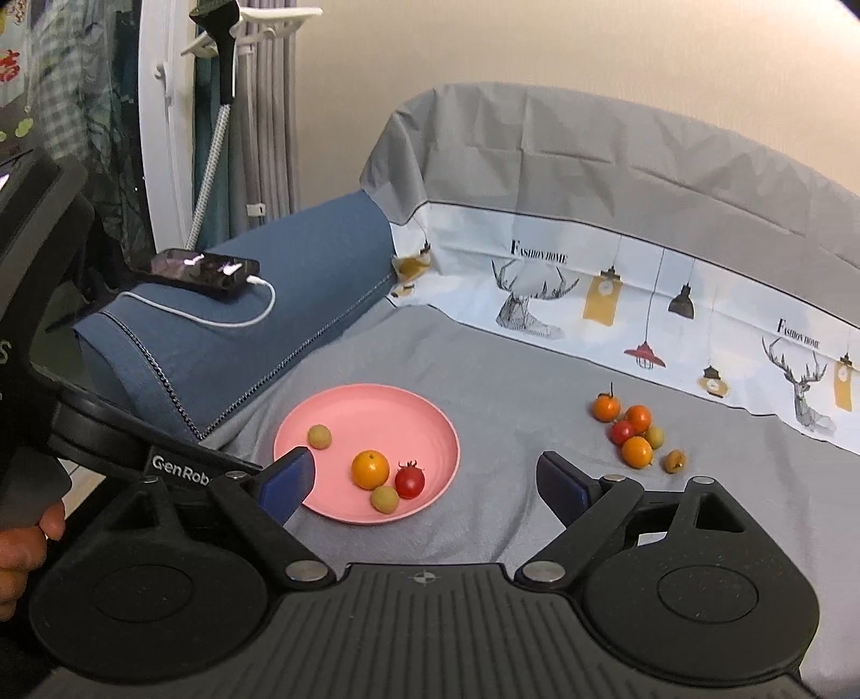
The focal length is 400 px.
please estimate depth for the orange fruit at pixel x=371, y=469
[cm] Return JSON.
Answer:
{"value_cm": 38.3}
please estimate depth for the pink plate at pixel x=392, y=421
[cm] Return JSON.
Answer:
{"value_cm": 47.7}
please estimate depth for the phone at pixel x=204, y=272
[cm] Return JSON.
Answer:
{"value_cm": 41.7}
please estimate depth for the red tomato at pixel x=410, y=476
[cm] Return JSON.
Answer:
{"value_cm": 39.0}
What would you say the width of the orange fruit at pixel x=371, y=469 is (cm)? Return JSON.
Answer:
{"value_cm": 3.8}
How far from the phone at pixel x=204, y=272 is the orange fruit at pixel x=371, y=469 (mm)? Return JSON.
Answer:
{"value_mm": 299}
